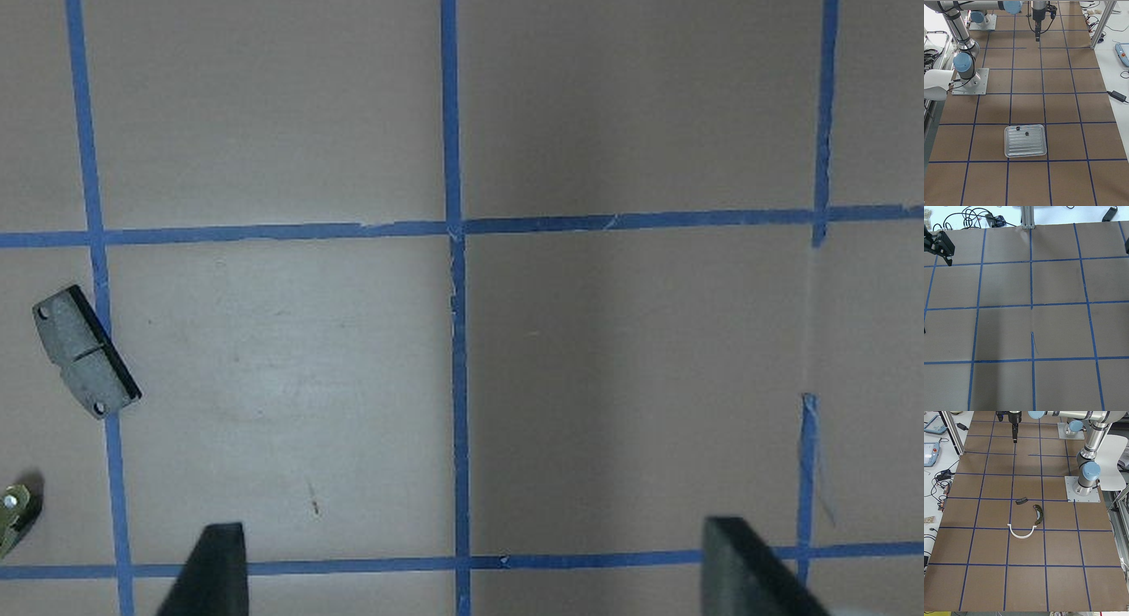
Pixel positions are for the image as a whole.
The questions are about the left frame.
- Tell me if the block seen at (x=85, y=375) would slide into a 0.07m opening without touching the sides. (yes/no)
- Yes
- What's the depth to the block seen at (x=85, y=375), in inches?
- Approximately 20in.
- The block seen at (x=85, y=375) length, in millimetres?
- 89mm, roughly.
